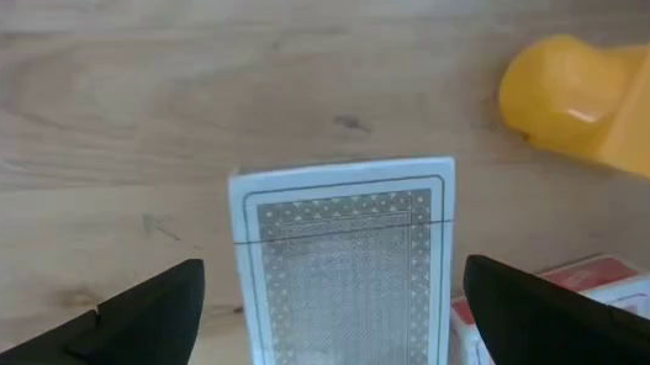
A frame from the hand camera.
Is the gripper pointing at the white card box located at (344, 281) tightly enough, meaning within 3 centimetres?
Yep
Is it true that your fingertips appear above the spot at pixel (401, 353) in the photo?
Yep
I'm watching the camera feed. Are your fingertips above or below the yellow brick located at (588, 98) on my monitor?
Below
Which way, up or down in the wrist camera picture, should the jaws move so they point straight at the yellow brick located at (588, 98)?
up
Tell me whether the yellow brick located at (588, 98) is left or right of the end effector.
right
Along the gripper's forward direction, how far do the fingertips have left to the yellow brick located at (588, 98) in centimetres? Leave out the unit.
1.2
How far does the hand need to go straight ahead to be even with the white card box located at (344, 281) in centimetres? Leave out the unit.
1.6
